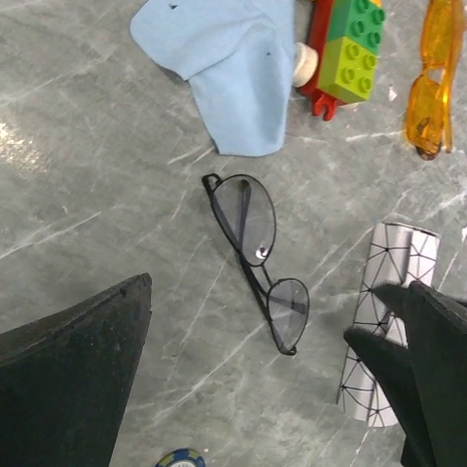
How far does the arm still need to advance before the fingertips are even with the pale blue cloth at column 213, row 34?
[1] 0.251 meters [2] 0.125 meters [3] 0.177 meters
3
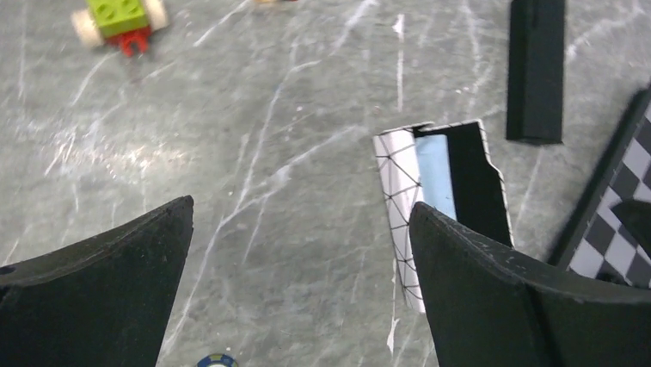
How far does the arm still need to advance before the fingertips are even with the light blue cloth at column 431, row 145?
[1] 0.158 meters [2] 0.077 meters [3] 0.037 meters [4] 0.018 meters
1
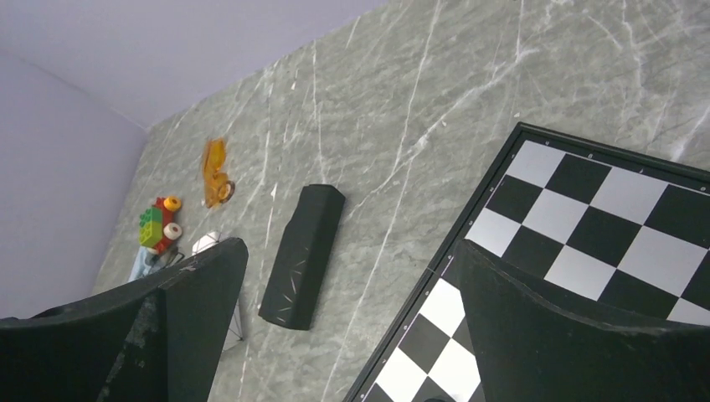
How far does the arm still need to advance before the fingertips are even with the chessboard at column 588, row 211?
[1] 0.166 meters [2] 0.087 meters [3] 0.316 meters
2
